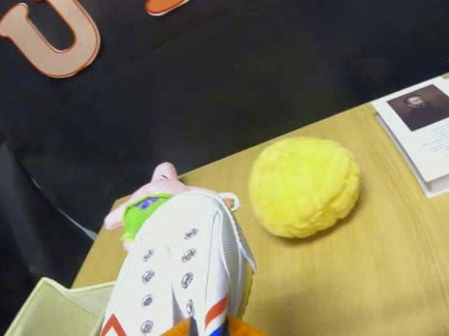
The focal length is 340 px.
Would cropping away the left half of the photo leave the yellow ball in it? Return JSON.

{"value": "yes"}

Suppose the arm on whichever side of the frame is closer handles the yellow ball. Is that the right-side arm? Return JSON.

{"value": "yes"}

